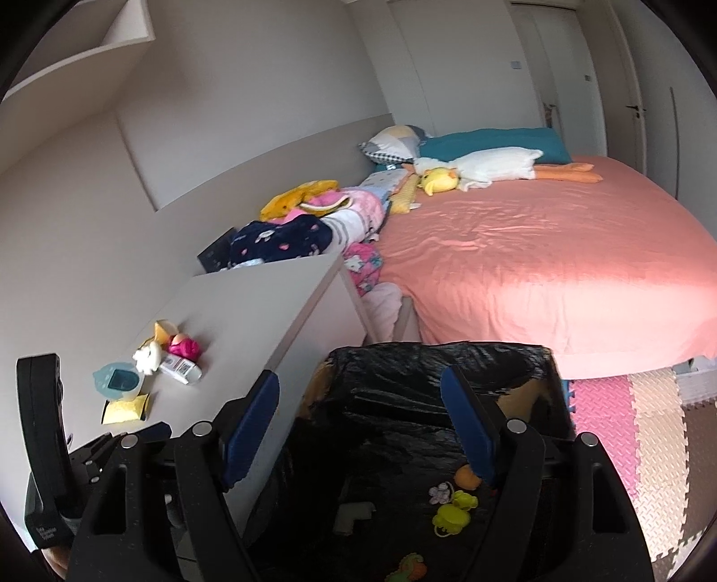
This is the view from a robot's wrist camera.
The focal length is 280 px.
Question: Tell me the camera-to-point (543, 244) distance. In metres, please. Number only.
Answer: 0.735

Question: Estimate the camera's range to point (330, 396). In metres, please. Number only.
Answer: 0.389

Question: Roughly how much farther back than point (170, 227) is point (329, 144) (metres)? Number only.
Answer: 0.696

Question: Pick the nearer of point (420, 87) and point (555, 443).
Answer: point (555, 443)

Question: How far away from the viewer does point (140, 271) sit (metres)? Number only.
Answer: 0.518

